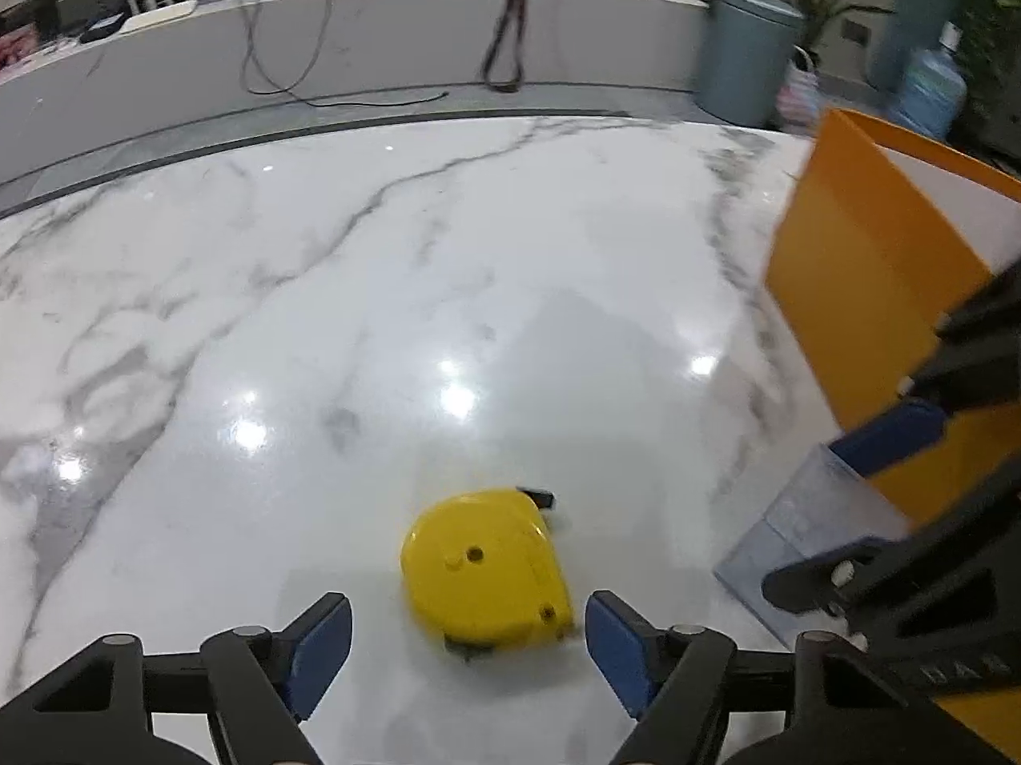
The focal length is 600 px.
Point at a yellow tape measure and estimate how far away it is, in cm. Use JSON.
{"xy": [486, 565], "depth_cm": 18.5}
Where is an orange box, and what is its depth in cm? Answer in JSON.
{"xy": [866, 289], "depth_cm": 21.6}
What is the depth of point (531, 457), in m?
0.233
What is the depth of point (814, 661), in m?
0.080
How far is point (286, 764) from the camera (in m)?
0.063
